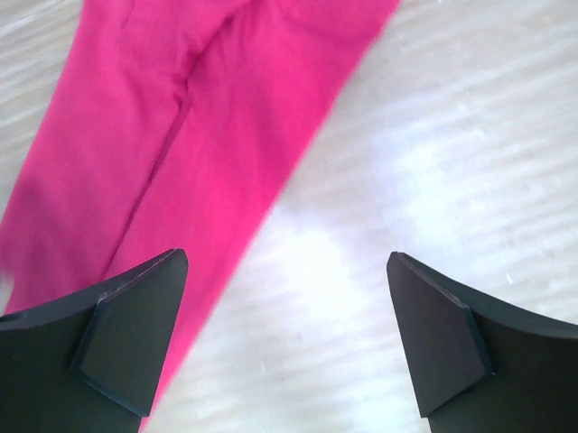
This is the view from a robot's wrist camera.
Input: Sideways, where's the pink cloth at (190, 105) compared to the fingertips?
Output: left by 8.0 cm
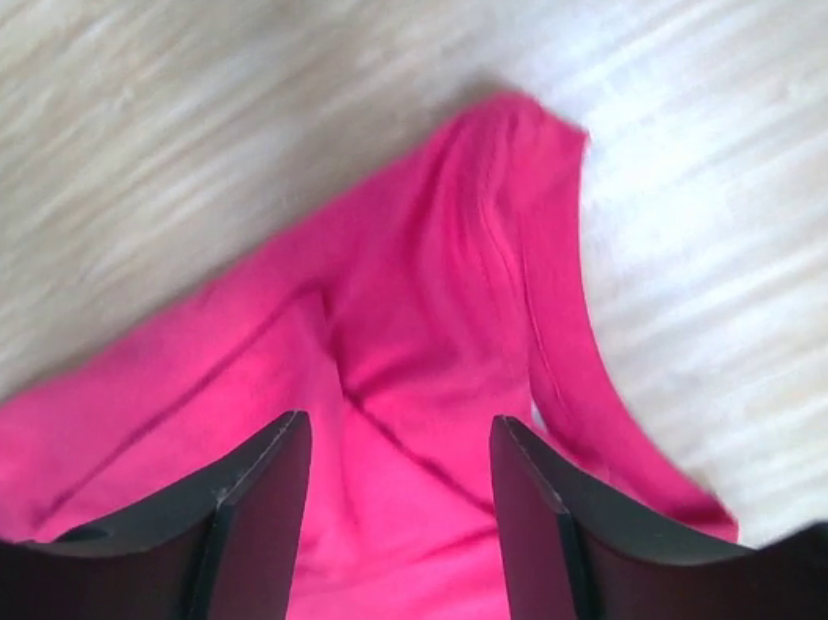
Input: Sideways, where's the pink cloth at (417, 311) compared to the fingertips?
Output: right by 0.6 cm
